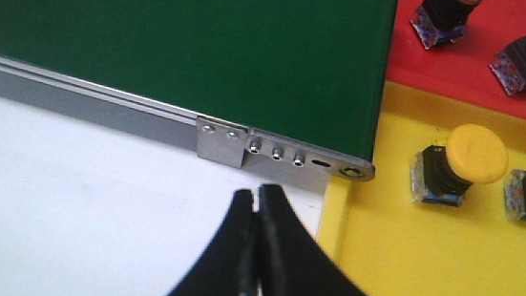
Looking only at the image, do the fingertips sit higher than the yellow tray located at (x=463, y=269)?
Yes.
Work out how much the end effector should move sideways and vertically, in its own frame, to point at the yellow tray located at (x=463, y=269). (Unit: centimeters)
13.9cm right and 15.4cm down.
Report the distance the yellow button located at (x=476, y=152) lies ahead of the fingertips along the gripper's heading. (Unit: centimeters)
15.8cm.
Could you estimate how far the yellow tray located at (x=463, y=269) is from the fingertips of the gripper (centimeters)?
26.5cm.
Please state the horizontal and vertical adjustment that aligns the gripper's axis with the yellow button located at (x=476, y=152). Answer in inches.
5.1in right and 2.4in down.
